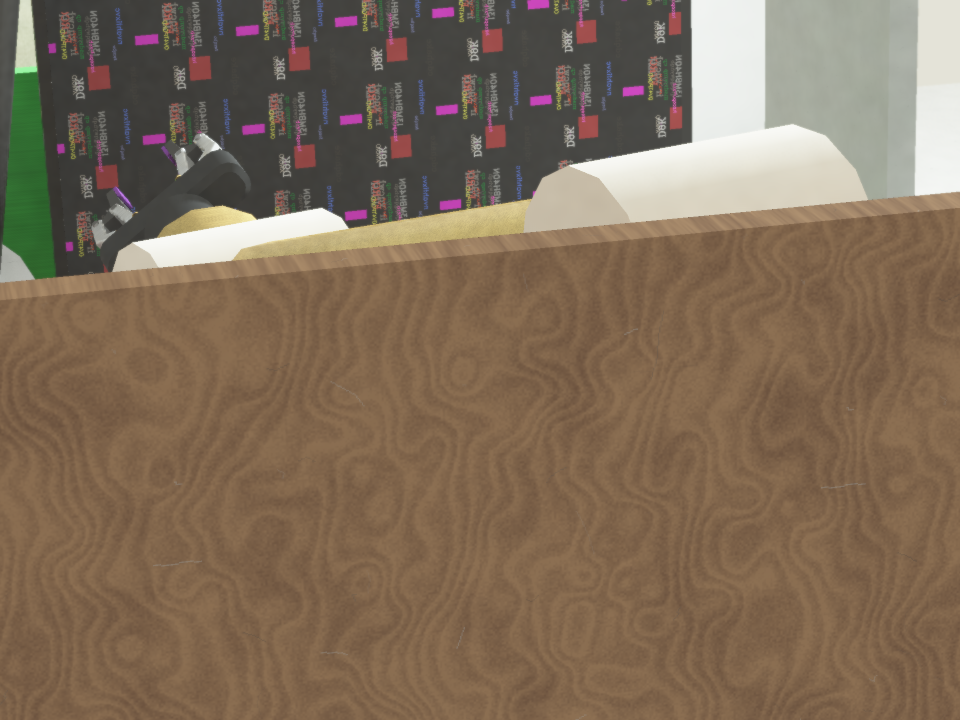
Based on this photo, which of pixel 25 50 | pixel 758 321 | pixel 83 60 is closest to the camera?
pixel 758 321

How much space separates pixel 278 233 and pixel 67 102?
22.59 inches

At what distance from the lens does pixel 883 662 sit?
1.003 meters

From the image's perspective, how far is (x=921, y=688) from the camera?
3.314 feet

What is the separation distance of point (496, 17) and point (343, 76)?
0.126 meters

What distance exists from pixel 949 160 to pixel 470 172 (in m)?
4.019

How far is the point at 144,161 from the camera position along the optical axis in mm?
2002

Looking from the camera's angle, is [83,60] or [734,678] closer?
[734,678]

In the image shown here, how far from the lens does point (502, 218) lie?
1.210 metres

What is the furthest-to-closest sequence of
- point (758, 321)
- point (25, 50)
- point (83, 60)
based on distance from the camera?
point (25, 50), point (83, 60), point (758, 321)

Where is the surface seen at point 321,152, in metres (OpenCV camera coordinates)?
(-0.120, -0.157, 2.037)

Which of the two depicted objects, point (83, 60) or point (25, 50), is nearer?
point (83, 60)

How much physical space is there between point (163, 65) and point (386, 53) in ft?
0.555

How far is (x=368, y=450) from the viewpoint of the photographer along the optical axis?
0.932 meters

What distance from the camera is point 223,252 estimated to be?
4.676 ft

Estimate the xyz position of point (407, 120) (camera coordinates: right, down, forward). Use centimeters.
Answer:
(-5.5, -18.2, 204.8)

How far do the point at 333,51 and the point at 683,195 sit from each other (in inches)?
38.03

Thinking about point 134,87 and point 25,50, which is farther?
point 25,50

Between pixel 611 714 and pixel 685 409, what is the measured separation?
0.119 metres

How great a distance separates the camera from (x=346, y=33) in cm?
201.4

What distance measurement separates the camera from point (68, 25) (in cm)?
195.5

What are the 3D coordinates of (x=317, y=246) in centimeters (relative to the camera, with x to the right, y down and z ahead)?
(-8.1, -5.7, 134.8)

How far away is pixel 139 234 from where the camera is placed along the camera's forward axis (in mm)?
1580
